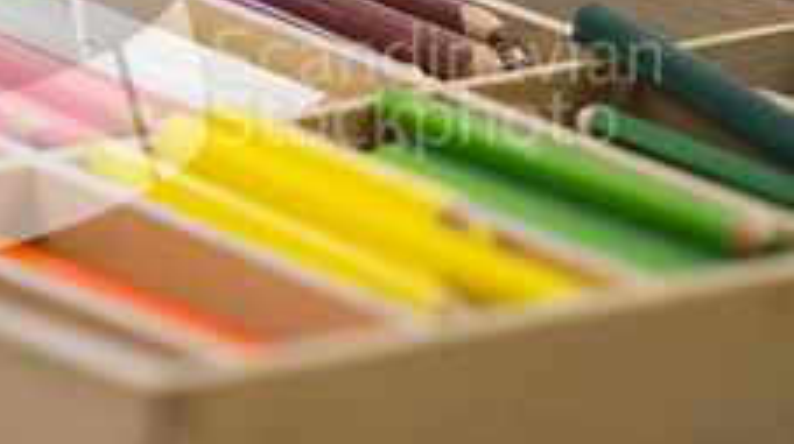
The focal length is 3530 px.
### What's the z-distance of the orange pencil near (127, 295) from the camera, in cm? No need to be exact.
It's roughly 95 cm from the lens.

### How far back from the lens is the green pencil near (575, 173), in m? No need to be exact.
Roughly 0.99 m from the viewpoint.

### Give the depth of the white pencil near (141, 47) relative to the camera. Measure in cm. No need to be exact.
It's about 108 cm away.

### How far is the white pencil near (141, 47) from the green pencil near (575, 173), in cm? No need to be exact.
The distance is about 16 cm.

